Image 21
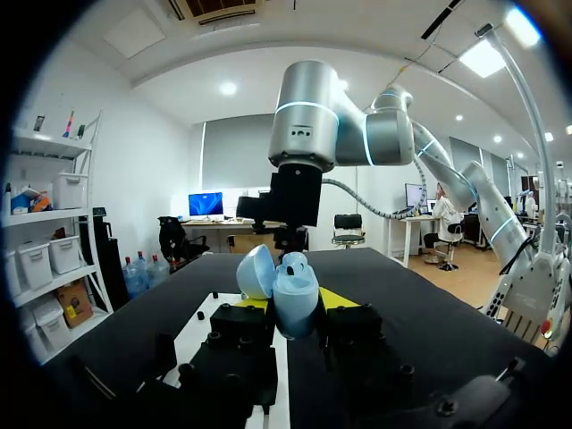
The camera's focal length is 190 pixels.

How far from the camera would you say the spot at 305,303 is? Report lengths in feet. about 0.3 feet
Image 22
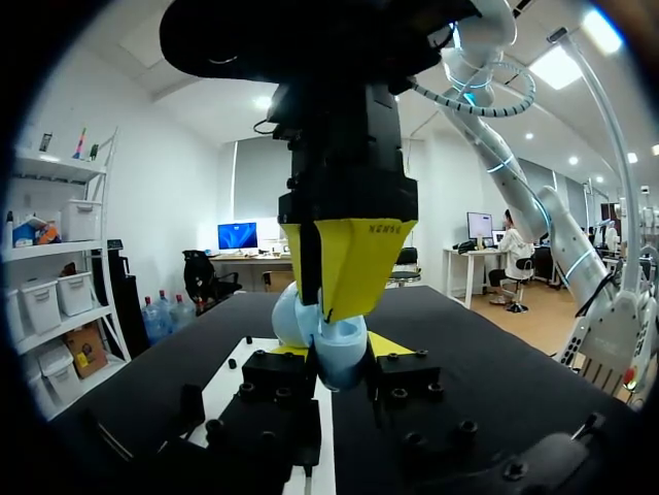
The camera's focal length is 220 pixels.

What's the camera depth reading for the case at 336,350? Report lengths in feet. about 0.3 feet
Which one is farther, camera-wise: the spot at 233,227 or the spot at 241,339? the spot at 233,227
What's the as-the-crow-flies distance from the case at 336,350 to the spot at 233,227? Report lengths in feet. about 9.4 feet
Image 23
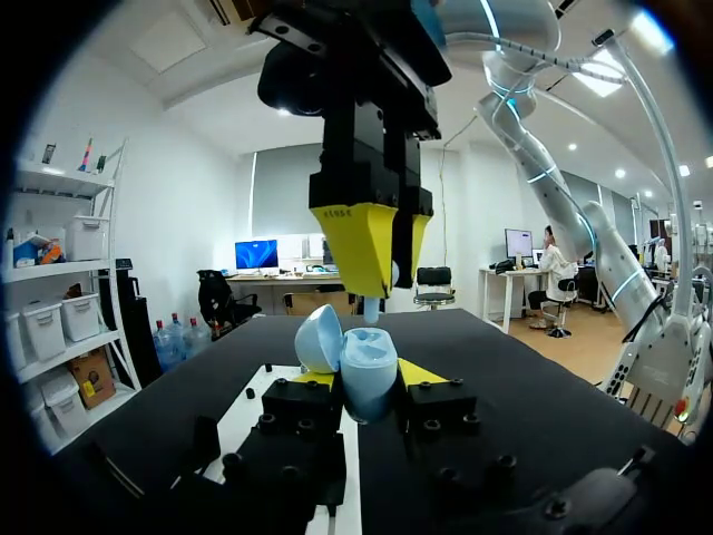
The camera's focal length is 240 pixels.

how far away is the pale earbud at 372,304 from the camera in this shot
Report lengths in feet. about 0.4 feet
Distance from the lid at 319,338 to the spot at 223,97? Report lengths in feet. about 8.2 feet
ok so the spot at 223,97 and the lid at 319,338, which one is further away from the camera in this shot the spot at 223,97
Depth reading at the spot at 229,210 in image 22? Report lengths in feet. about 9.0 feet
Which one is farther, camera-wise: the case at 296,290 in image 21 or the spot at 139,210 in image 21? the spot at 139,210 in image 21
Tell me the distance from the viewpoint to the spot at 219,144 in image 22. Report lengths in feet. about 8.9 feet
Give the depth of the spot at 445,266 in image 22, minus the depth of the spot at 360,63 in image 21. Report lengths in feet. 3.9 feet
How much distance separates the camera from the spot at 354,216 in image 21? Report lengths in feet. about 6.6 feet
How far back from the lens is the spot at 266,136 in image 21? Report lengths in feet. about 8.9 feet
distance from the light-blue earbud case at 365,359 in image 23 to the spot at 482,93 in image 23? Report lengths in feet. about 8.3 feet
